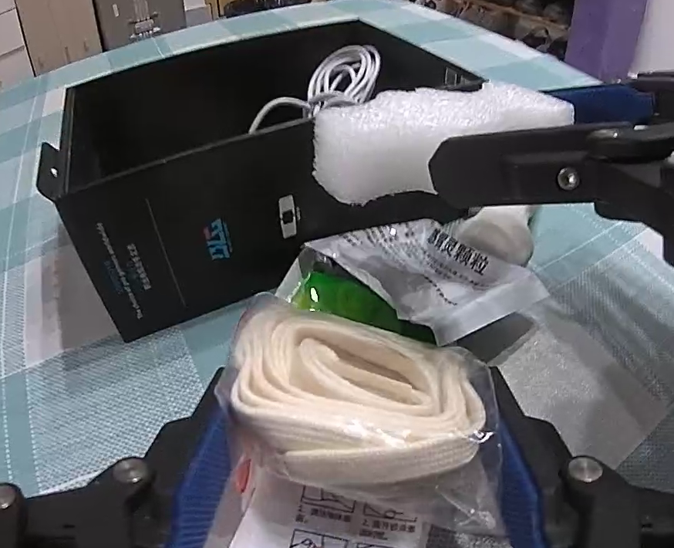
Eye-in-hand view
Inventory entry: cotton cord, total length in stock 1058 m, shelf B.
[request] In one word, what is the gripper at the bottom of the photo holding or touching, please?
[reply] Bundle
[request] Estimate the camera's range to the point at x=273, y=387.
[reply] Around 107 mm.
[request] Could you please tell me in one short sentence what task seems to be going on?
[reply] Small items seem to be being sorted or moved into or out of an open box.
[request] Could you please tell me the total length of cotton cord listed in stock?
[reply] 1058 m
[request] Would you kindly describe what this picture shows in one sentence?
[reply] An open black box with a white cable inside sits on a checked tablecloth, with small packets in front of it, a plastic-wrapped cream bundle near the camera and a piece of white foam by a black gripper at the right.
